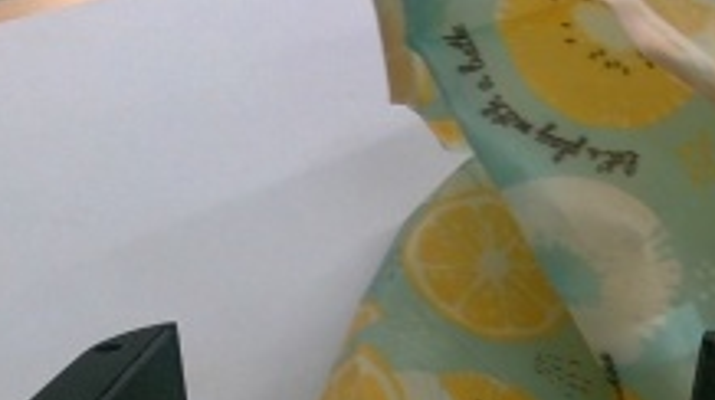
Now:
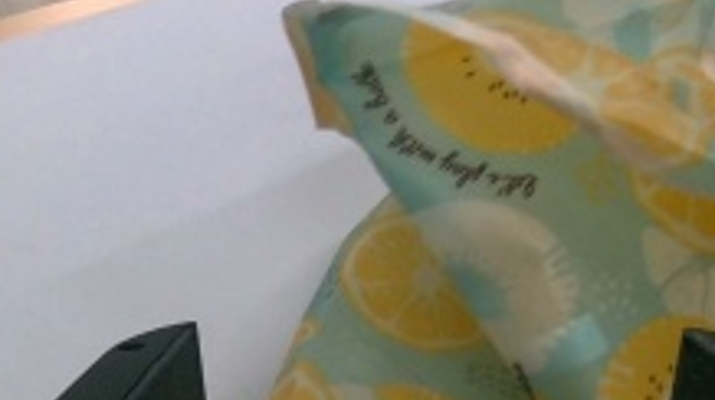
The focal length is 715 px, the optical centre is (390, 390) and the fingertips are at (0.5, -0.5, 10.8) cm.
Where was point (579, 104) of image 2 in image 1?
[705, 67]
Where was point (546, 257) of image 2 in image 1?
[647, 240]
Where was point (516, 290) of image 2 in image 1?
[613, 274]
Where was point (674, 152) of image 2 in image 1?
out of view
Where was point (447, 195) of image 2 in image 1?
[544, 169]
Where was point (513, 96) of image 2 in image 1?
[615, 66]
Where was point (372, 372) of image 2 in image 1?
[438, 359]
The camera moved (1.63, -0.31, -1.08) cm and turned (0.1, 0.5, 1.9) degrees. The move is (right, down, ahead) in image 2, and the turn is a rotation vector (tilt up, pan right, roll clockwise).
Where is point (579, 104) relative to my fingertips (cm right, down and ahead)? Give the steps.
Same point in image 1: (705, 67)
Lens distortion: small
Without the rotation = (705, 67) rotated by (-0.1, -0.5, -1.9) degrees = (687, 60)
Disparity in x = 687 - 579 = 108 px
Pixels from centre = 687 - 390 = 297 px
Depth = (focal length * move right - pixels from centre * move ahead) / disparity = (715 * 1.63 - 297 * (-1.08)) / 108 = (1165.45 - (-320.76)) / 108 = 1486.21 / 108 = 13.8 cm
Right of the camera = (x - centre x) * depth / focal length = (579 - 390) * 13.8 / 715 = 3.6 cm
Down from the camera = (y - centre y) * depth / focal length = (104 - 390) * 13.8 / 715 = -5.5 cm
Offset = (right, down, depth) - fingertips = (3.6, -5.5, 13.8) - (0.5, -0.5, 10.8) = (3.1, -5.0, 3.0) cm
Between the fingers? no
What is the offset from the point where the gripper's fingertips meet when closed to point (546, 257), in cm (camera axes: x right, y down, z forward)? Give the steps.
Same point in image 1: (647, 240)
Lens distortion: small
Without the rotation = (647, 240) rotated by (-0.1, -0.5, -1.9) degrees = (635, 233)
Disparity in x = 635 - 546 = 89 px
Pixels from centre = 635 - 390 = 245 px
Depth = (focal length * move right - pixels from centre * move ahead) / disparity = (715 * 1.63 - 245 * (-1.08)) / 89 = (1165.45 - (-264.6)) / 89 = 1430.05 / 89 = 16.1 cm
Right of the camera = (x - centre x) * depth / focal length = (546 - 390) * 16.1 / 715 = 3.5 cm
Down from the camera = (y - centre y) * depth / focal length = (257 - 390) * 16.1 / 715 = -3.0 cm
Offset = (right, down, depth) - fingertips = (3.5, -3.0, 16.1) - (0.5, -0.5, 10.8) = (3.0, -2.5, 5.3) cm
Between the fingers? no
